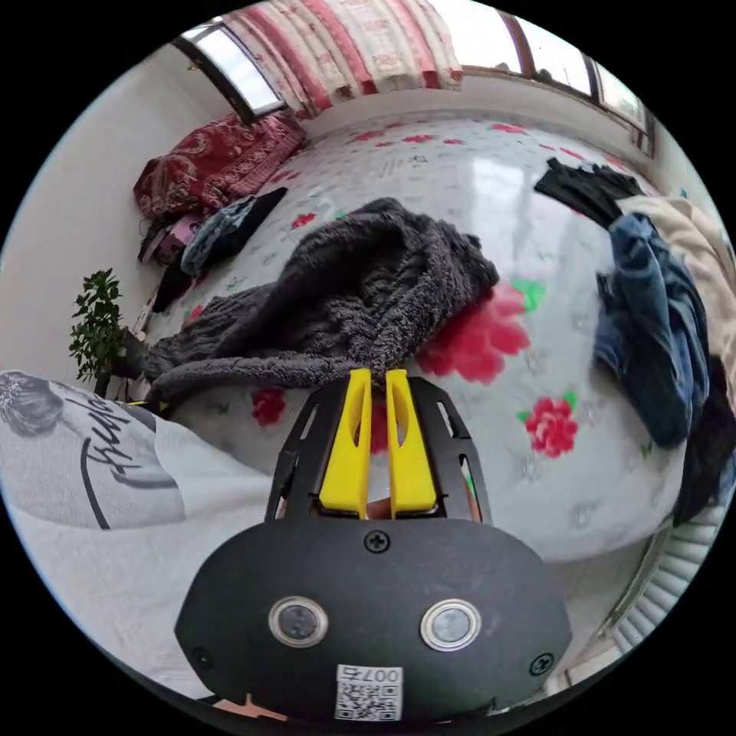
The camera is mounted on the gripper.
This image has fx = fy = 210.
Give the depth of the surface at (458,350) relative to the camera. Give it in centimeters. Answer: About 26.4 centimeters.
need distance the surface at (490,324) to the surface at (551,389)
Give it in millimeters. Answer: About 118 millimeters.
